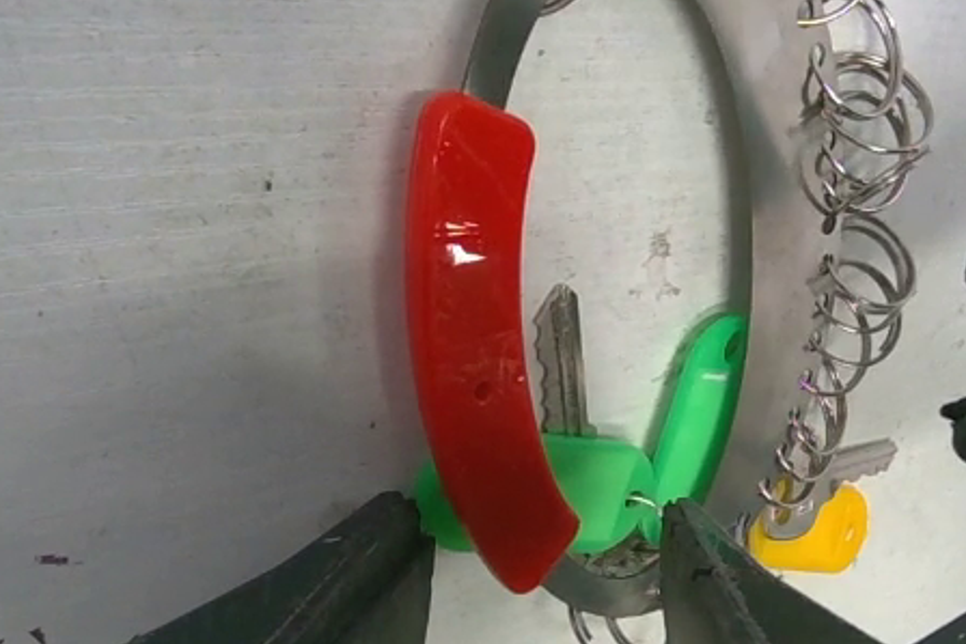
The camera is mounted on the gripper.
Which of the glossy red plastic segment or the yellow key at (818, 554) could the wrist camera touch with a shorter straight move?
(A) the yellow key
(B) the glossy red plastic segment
B
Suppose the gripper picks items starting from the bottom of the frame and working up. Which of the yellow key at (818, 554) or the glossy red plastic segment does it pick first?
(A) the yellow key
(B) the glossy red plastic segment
A
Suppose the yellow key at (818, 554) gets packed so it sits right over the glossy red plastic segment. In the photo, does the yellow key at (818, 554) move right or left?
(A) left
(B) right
A
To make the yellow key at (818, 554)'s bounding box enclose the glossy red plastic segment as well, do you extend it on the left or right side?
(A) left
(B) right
A
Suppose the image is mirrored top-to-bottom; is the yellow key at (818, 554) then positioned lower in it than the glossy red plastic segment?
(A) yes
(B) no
B
